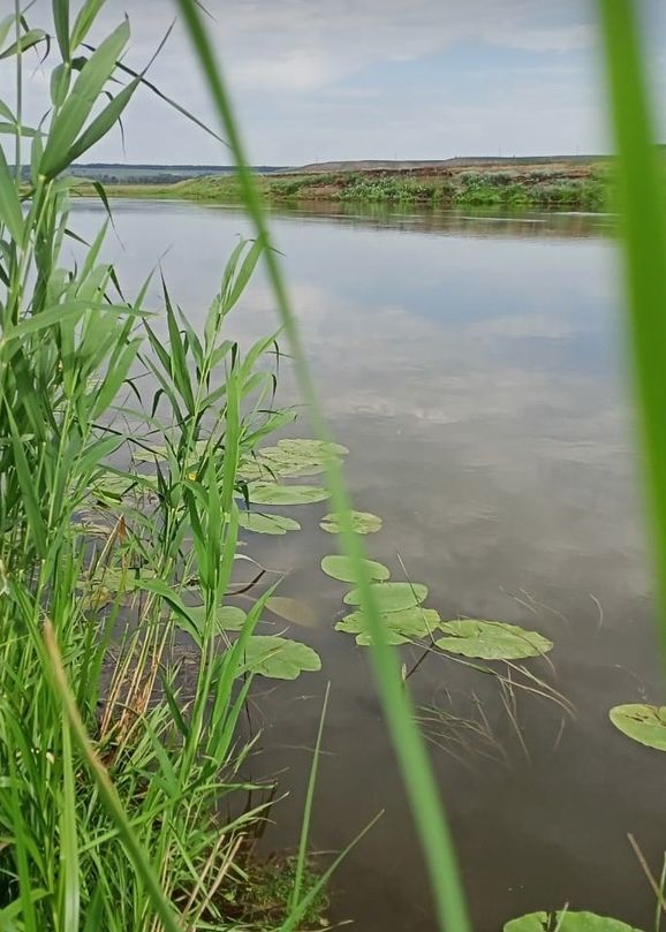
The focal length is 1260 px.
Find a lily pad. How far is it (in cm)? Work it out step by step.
Position in the image: (491, 641)
Endpoints: (440, 637), (552, 645)
Span in pixels = √((552 - 440)² + (645 - 637)²) = 112 px
True span ≈ 26.0 cm
Distance = focal length · true span / span in pixels = 1260 · 26.0 / 112 = 292.5 cm
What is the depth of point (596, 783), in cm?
254.2
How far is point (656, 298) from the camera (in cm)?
121.8
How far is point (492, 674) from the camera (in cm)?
282.9
